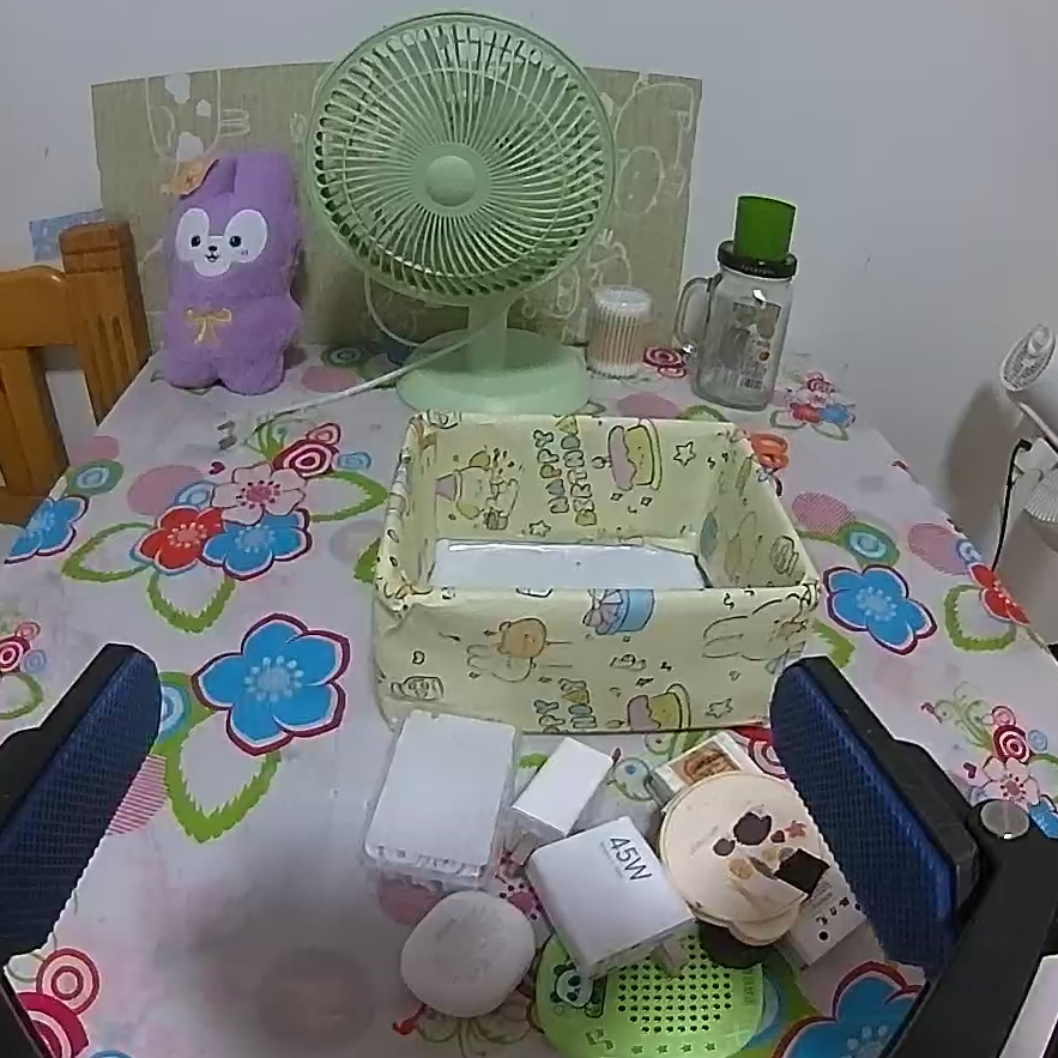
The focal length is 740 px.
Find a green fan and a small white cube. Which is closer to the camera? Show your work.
Green fan: at (455, 157), depth ≈ 45.5 cm
Small white cube: at (609, 899), depth ≈ 23.8 cm
Compare the depths: 23.8 < 45.5
Closer: small white cube
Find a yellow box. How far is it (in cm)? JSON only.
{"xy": [543, 660], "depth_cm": 31.3}
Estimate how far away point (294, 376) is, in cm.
68.3
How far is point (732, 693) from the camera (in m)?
0.322
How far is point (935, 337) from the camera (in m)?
0.766
